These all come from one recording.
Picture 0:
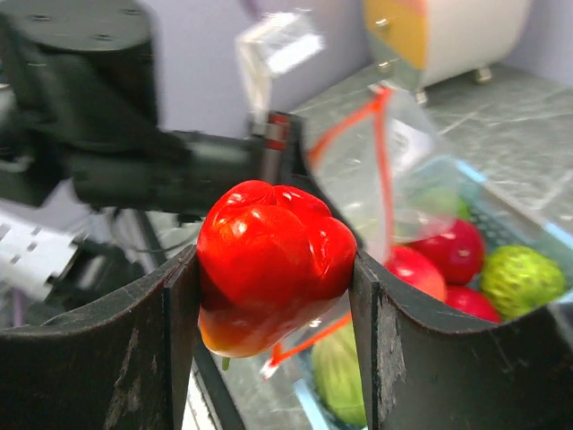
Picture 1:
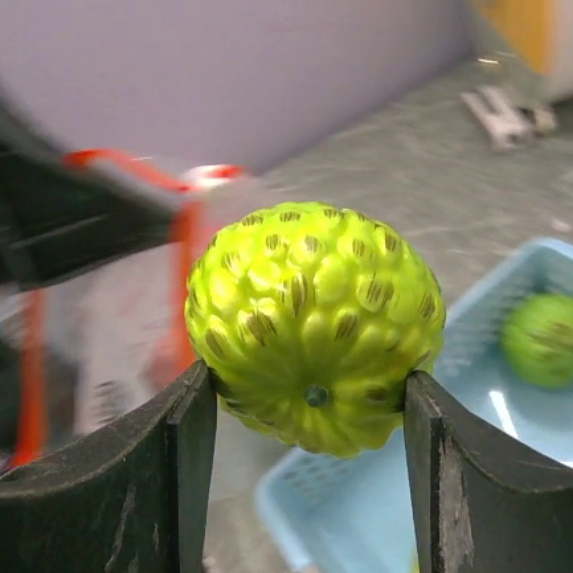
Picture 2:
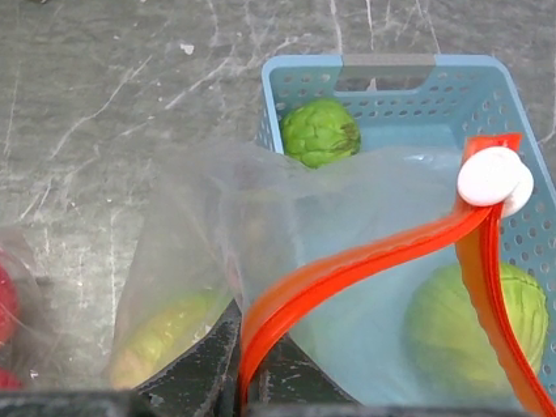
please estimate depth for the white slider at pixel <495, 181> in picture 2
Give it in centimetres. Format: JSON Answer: {"estimate_cm": 12.1}
